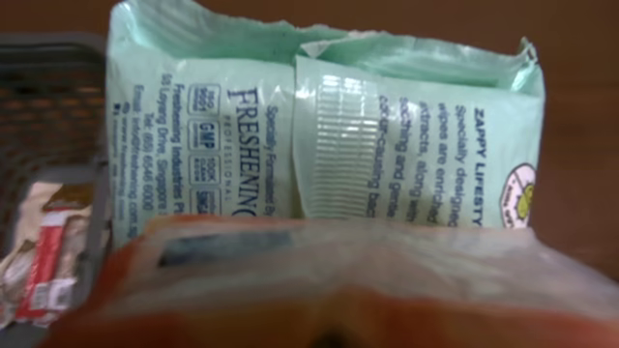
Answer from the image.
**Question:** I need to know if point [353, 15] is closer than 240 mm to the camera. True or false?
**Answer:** False

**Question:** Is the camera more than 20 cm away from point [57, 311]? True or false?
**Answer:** True

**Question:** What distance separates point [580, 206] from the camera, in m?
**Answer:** 0.618 m

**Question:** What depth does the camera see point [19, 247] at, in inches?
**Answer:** 18.5 in

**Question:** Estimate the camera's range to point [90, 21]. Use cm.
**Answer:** 52.1 cm

